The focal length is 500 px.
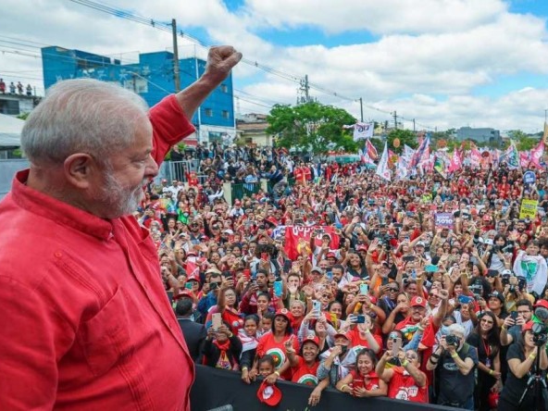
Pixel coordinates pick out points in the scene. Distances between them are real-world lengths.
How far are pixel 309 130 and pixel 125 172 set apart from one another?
35.4 m

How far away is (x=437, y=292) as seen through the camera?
5.87 meters

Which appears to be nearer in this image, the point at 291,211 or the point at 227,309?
the point at 227,309

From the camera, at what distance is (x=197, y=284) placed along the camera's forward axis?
26.1 ft

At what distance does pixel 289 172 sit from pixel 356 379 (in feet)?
69.2

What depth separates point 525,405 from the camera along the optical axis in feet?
15.1

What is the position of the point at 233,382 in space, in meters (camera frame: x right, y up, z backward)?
(-0.41, -1.82, -5.21)

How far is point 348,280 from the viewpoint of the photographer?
785 centimetres

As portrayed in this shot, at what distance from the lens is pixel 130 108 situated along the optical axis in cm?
119

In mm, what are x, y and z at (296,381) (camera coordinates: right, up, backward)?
(236, -1813, -5163)

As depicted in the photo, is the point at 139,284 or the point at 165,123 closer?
the point at 139,284

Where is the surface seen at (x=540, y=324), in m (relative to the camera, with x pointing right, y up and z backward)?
(2.57, -1.15, -4.70)

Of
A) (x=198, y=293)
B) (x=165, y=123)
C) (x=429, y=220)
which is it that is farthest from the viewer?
(x=429, y=220)

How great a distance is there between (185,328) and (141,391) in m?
4.49

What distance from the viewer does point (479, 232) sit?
37.1ft

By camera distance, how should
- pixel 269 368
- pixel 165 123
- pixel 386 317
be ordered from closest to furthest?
1. pixel 165 123
2. pixel 269 368
3. pixel 386 317

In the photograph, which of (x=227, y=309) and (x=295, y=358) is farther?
(x=227, y=309)

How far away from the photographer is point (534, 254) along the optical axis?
335 inches

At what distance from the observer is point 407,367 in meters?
4.71

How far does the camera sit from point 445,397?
16.3 ft

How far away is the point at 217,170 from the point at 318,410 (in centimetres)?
1770

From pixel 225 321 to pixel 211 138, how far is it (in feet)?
131

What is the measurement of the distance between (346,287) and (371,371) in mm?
2178
